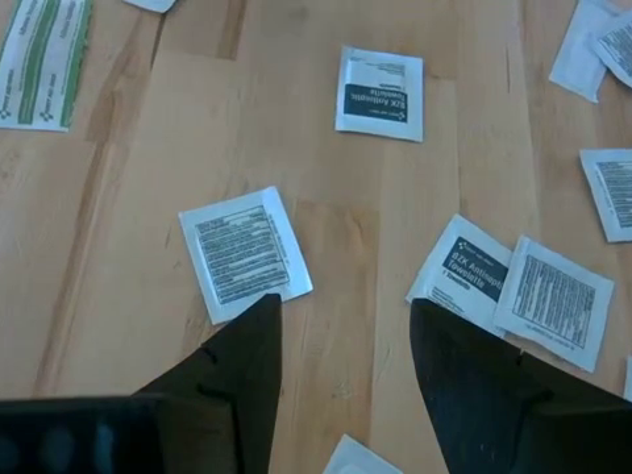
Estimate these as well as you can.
### From the wrist camera, does the square white packet at pixel (x=249, y=265) show up left or right of the gripper? Format: JSON
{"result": "left"}

### Which way should I jog the tool to line it up with the greenish-white strip packet at pixel (x=41, y=53), left or right? Format: JSON
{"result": "left"}

### Could you work out how far sideways the hand needs to shift to line up with the green strip at pixel (x=9, y=28) (centimetres)? Roughly is fine. Format: JSON Positive means right.
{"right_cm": -17}

### Is the gripper going to be short of the green strip at pixel (x=9, y=28) even after moving 8.6 centimetres in the direction it points? Format: JSON
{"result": true}

### How far forward must the end effector still travel before its fingertips draw level with the square white packet at pixel (x=249, y=265) (centimetres)? Roughly is fine. Format: JSON
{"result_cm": 9}

### How far must the end effector move forward until its tips are level with the greenish-white strip packet at pixel (x=41, y=53) (centimetres)? Roughly is fine. Format: JSON
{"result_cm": 15}

